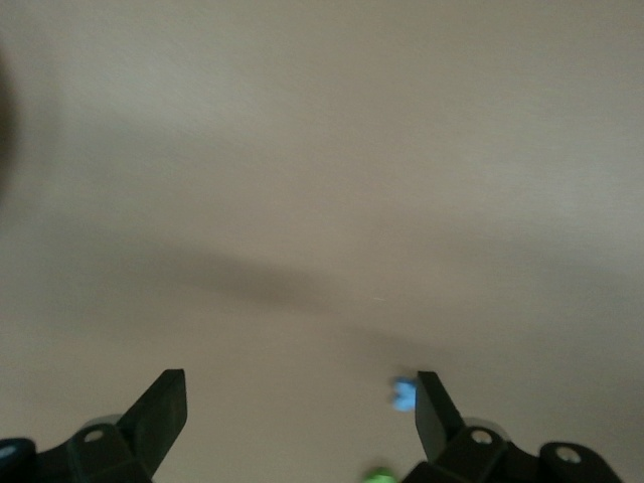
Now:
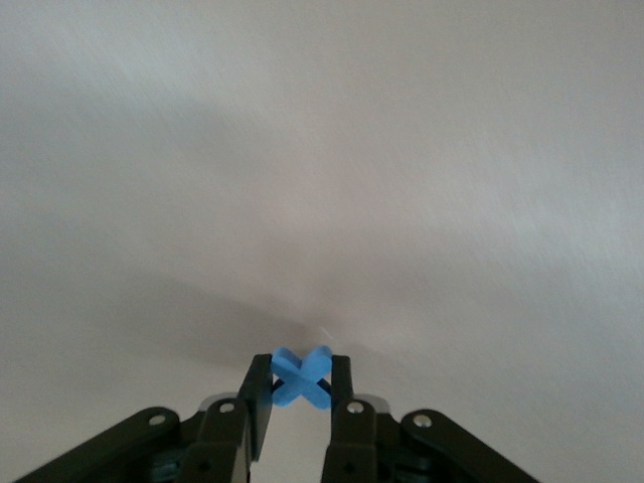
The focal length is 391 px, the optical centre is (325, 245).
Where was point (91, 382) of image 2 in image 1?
[227, 348]
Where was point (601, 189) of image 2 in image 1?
[556, 185]
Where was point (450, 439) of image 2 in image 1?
on the gripper
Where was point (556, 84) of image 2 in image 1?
[516, 119]
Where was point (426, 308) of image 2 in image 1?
[445, 276]
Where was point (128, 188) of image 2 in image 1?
[242, 219]
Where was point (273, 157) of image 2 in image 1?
[334, 189]
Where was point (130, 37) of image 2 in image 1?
[236, 124]
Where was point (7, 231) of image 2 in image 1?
[167, 255]
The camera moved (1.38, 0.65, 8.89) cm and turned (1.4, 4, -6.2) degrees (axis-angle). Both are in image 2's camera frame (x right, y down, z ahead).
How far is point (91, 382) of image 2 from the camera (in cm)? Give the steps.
Same point in image 1: (227, 348)
Lens distortion: small
Without the rotation = (227, 348) rotated by (-1.4, -4, 6.2) degrees = (185, 348)
Disparity in x = 185 - 91 = 94 px
Pixels from centre = 185 - 325 = -140 px
Depth = (focal length * move right - pixels from centre * move ahead) / disparity = (391 * 1.38 - (-140) * 8.89) / 94 = (539.58 - (-1244.6)) / 94 = 1784.18 / 94 = 19.0 cm
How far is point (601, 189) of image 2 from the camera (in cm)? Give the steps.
Same point in image 1: (556, 185)
Lens distortion: small
Without the rotation = (556, 185) rotated by (-1.4, -4, 6.2) degrees = (524, 220)
Disparity in x = 524 - 601 = -77 px
Pixels from centre = 524 - 325 = 199 px
Depth = (focal length * move right - pixels from centre * move ahead) / disparity = (391 * 1.38 - 199 * 8.89) / (-77) = (539.58 - 1769.11) / (-77) = -1229.53 / (-77) = 16.0 cm
